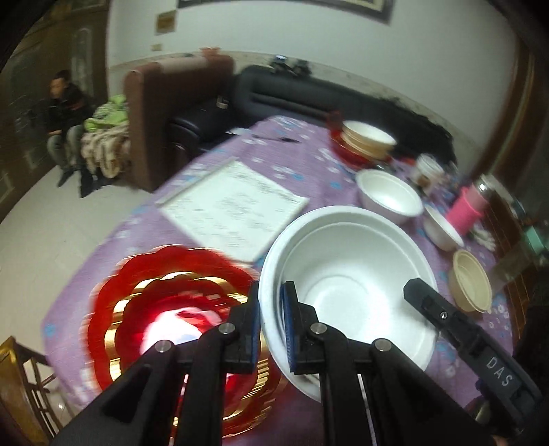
Input: How much more distant than pixel x=357, y=310 is pixel x=116, y=117? No need to be exact. Use a full sentence.
Output: In this image, pixel x=116, y=117 is behind pixel x=357, y=310 by roughly 113 cm.
Input: What depth would a depth sensor at the camera report for the large white foam bowl at pixel x=347, y=281? No need to be exact. Use a full sentence.
Output: The camera sees the large white foam bowl at pixel x=347, y=281 at a depth of 15 cm.
Input: From the camera, how far is the red-and-gold scalloped plate at pixel x=161, y=302? No need to be exact. Use a full sentence.
Output: By my estimate, the red-and-gold scalloped plate at pixel x=161, y=302 is 20 cm from the camera.
Input: How much distance separates the camera from pixel x=276, y=291? No need to be exact. Use a full sentence.
Output: Pixel x=276, y=291 lies at roughly 11 cm from the camera.
Input: distance from camera to pixel x=411, y=82? No need to be exact. Use a full sentence.
Output: In camera coordinates, pixel x=411, y=82 has a depth of 104 cm.
Input: Is pixel x=230, y=122 nearer to the point the photo was taken from than pixel x=318, y=232?
Output: no
